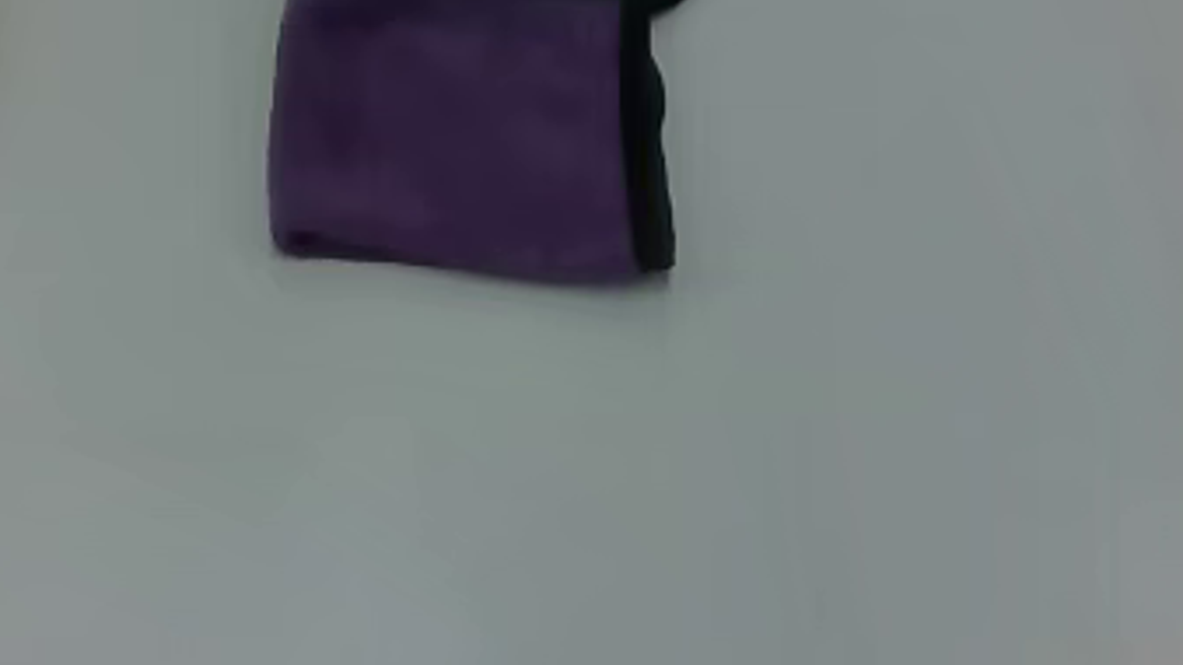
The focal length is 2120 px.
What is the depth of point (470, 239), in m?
0.58
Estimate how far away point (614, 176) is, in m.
0.60
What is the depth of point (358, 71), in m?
0.61
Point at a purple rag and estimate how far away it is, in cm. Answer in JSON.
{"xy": [460, 110], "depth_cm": 60.6}
